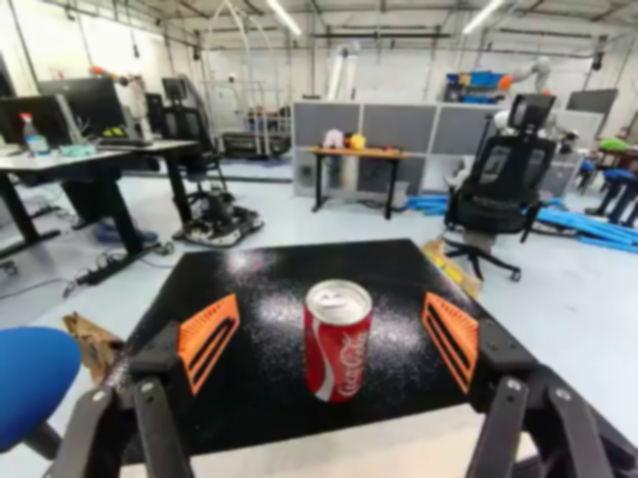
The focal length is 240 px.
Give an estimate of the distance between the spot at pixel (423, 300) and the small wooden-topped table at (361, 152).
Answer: About 231 cm, straight-line.
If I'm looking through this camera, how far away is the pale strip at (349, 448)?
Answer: About 19 cm from the camera.
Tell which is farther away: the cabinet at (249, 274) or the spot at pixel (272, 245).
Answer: The spot at pixel (272, 245).
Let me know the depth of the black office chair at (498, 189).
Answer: The depth is 151 cm.
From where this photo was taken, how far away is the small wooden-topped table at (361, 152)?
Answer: It's 240 cm away.
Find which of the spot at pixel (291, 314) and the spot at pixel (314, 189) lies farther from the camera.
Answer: The spot at pixel (314, 189), by depth.
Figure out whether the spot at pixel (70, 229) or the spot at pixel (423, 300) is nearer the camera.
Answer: The spot at pixel (423, 300) is in front.
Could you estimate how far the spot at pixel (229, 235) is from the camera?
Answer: The camera is 198 cm from the spot at pixel (229, 235).
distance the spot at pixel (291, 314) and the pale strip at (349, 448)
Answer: Just about 16 cm.
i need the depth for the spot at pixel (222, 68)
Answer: The depth is 639 cm.
